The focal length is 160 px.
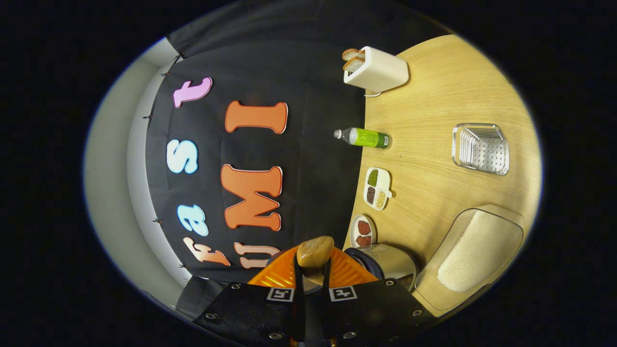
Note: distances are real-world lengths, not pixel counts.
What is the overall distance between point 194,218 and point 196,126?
59.6 cm

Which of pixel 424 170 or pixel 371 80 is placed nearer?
pixel 424 170

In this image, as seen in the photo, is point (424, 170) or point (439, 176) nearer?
point (439, 176)

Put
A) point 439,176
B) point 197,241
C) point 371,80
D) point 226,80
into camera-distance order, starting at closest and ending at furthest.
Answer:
point 439,176, point 371,80, point 226,80, point 197,241

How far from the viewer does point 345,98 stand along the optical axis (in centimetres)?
69.2

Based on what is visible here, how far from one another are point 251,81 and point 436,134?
822mm

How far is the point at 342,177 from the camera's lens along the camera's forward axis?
0.78 metres

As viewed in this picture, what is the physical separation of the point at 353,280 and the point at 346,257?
0.03m

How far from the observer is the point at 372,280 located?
0.237 feet

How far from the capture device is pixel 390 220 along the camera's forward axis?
1.652ft

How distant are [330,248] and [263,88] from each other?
2.613 ft

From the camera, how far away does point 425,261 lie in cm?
27.9

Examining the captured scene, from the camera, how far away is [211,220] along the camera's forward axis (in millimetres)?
715

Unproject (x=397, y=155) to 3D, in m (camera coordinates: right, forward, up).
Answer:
(0.313, 0.484, 0.085)

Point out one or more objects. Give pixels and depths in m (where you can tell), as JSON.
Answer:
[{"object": "tabletop", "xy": [434, 106]}, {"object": "wooden spoon", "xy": [314, 251], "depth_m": 0.101}]

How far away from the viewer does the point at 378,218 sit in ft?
1.95

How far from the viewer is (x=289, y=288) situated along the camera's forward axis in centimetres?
6.5

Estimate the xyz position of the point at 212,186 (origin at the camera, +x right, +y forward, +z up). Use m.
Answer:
(-0.503, 0.683, -0.055)
